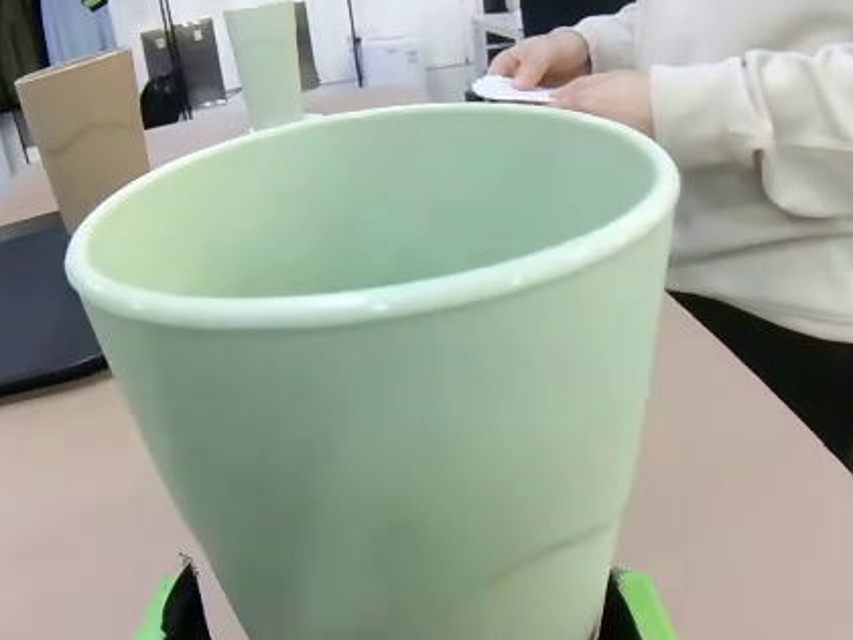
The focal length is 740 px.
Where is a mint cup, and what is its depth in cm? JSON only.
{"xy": [376, 324], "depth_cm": 6.8}
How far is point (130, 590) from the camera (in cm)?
25.2
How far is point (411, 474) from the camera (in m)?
0.076
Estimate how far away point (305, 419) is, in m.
0.074
